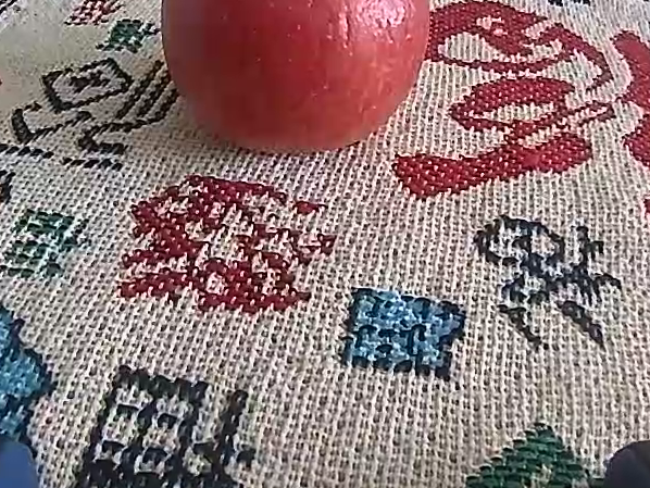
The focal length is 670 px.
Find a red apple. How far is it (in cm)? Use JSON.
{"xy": [292, 7], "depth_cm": 13.2}
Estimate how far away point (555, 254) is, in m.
0.146
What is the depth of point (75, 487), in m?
0.106
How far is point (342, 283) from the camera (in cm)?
13.9
